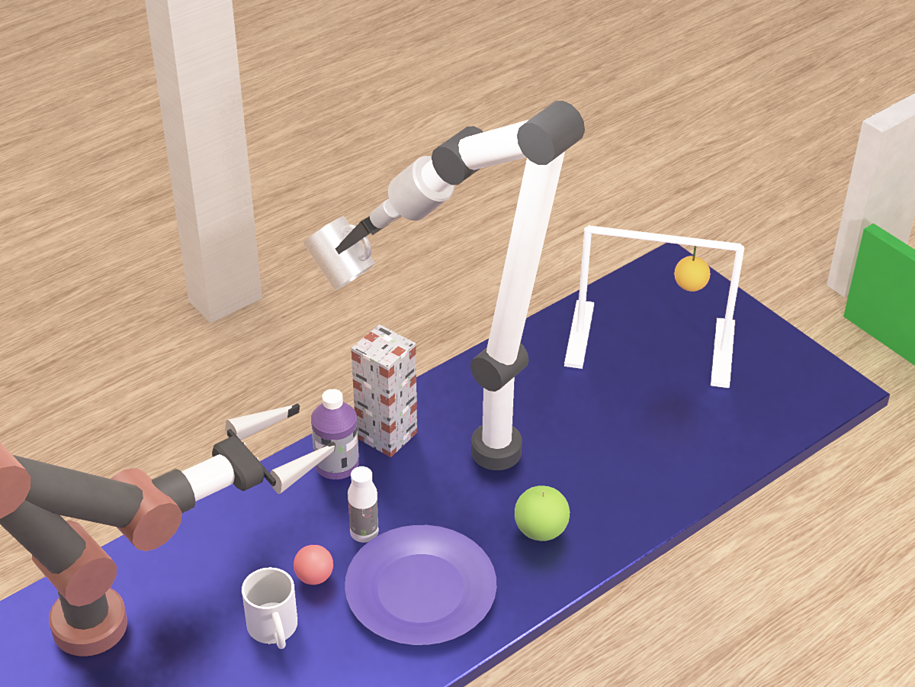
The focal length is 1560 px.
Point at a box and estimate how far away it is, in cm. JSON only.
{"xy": [385, 389], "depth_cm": 234.6}
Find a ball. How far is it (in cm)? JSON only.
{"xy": [313, 564], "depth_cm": 221.9}
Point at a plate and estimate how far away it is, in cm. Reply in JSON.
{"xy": [420, 585], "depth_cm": 225.2}
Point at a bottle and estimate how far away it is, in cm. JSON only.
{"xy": [363, 505], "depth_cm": 226.0}
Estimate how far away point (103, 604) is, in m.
2.150
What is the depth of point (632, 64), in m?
4.542
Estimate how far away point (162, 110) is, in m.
3.374
